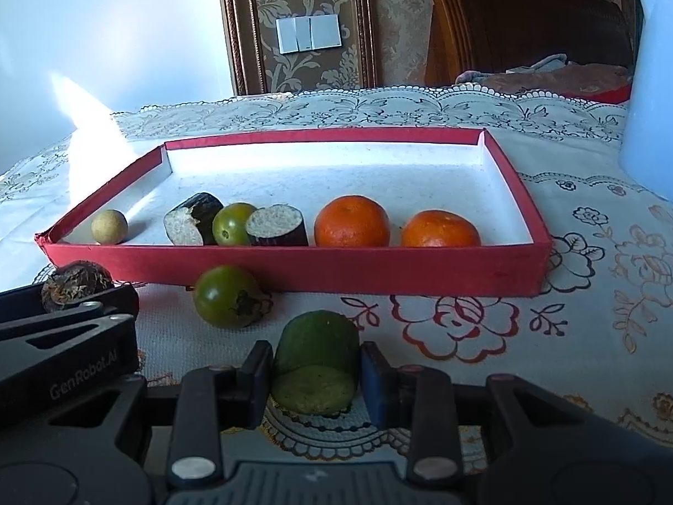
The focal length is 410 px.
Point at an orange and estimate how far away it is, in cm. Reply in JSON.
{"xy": [349, 219], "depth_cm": 21.9}
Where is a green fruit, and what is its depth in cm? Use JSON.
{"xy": [230, 299], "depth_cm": 19.4}
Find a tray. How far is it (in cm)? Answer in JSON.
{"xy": [460, 172], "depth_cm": 33.5}
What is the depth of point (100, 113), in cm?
84.6
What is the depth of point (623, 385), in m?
0.141
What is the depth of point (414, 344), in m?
0.188
